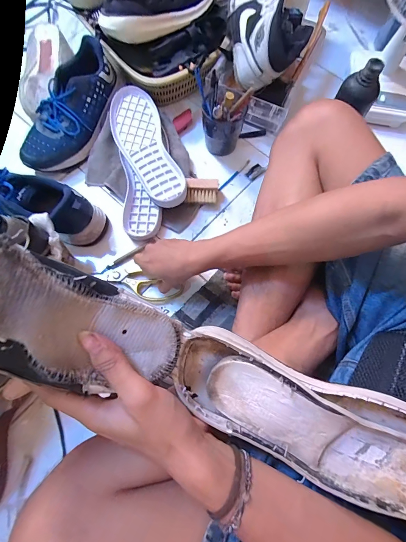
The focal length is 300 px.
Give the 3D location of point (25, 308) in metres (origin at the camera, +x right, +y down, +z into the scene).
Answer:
(-0.106, 0.022, 0.178)

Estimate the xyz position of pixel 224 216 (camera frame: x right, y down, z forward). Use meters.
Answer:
(0.043, -0.112, 0.606)

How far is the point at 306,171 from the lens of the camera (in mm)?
429

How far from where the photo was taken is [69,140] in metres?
0.581

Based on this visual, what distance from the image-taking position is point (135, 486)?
26.2 cm

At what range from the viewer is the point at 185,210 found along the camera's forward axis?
2.001 feet

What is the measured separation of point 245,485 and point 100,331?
0.165 m

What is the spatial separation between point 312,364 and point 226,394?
16.8cm

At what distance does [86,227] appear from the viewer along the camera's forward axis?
553mm

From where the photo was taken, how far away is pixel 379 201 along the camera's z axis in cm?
29.4

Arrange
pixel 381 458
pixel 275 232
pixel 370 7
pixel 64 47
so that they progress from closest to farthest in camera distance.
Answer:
pixel 381 458 < pixel 275 232 < pixel 64 47 < pixel 370 7

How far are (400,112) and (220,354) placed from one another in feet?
2.228

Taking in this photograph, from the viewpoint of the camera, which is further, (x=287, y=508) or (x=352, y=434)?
(x=352, y=434)

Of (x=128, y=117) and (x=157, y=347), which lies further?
(x=128, y=117)

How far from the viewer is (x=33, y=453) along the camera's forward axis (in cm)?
47.4

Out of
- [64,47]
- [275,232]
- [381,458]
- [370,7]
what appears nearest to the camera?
[381,458]

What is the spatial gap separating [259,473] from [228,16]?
0.749 metres

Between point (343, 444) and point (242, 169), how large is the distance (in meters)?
0.521

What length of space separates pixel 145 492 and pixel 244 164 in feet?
1.911

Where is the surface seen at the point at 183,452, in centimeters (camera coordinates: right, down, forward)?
(-1.5, 13.4, 22.0)

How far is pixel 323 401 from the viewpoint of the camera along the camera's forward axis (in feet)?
0.874

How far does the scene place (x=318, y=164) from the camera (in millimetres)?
423

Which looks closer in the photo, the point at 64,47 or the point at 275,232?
the point at 275,232
